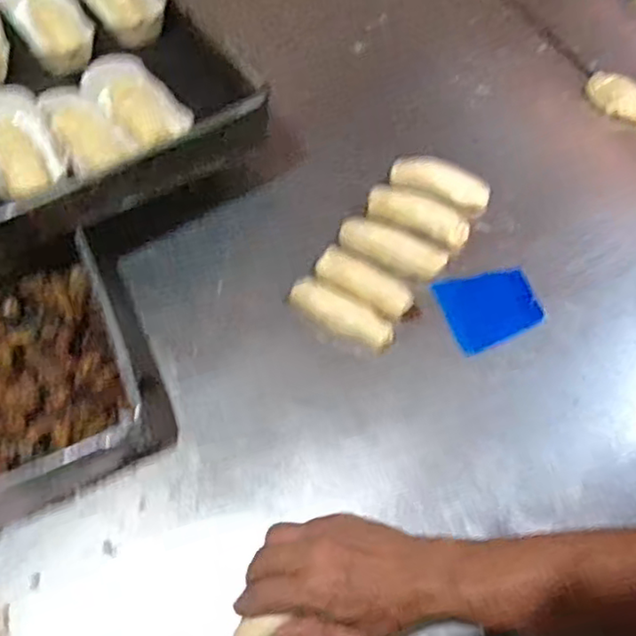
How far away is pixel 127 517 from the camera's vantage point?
0.532m

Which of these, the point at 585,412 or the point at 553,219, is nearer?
the point at 585,412

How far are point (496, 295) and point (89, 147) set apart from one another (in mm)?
412

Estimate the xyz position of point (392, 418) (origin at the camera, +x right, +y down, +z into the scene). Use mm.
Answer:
(64, 87, 560)

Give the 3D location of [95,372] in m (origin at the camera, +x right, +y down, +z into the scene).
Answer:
(-0.195, 0.048, 0.570)

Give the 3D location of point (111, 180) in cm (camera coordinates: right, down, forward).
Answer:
(-18.7, -12.4, 58.7)

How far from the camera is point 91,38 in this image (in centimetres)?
71.8

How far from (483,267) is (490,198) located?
82 mm

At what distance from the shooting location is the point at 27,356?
0.583m

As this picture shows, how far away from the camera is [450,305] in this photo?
2.024 ft

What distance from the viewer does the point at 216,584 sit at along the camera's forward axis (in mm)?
509

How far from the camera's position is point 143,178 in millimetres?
605

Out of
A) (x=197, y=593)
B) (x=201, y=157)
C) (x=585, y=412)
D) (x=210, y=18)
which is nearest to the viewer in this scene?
(x=197, y=593)

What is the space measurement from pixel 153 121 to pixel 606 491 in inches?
20.99

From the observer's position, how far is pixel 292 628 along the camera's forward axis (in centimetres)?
43.5

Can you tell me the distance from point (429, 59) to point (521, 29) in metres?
0.139

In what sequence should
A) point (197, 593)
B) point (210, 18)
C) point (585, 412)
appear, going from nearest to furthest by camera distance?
1. point (197, 593)
2. point (585, 412)
3. point (210, 18)

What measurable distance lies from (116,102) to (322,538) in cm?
47.8

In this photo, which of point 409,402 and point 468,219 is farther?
point 468,219

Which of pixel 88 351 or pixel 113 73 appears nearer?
pixel 88 351

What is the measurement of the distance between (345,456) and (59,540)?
24.1cm

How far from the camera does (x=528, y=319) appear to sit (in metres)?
0.600

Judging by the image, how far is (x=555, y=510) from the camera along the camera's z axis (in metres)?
0.522
